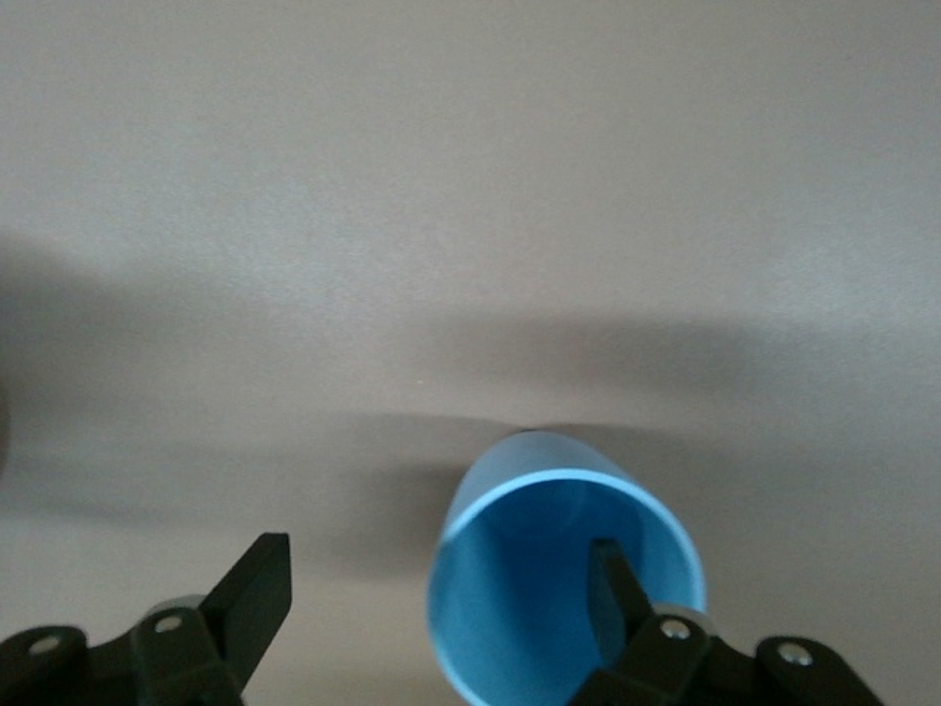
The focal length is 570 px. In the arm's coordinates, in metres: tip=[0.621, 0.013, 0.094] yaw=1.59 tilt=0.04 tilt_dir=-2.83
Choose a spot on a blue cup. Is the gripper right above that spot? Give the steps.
Blue cup: pixel (530, 589)
Where the gripper would land: (439, 574)
Gap right in the picture ~ 0.031 m
Gap up in the picture ~ -0.035 m
Picture right, in the arm's axes = (cos(yaw), sin(yaw)) = (cos(1.59), sin(1.59)) = (-0.019, 1.000)
Picture up, in the arm's axes = (-sin(yaw), cos(yaw)) = (-1.000, -0.019)
Move = gap right * picture right + gap up * picture up = 0.031 * (-0.019, 1.000) + (-0.035) * (-1.000, -0.019) = (0.034, 0.032) m
Target = tip + move = (0.621, 0.013) + (0.034, 0.032) = (0.655, 0.045) m
Distance to move = sqrt(0.034**2 + 0.032**2) = 0.047 m
Lined up (within 0.02 m)? 0.047 >= 0.02, so no
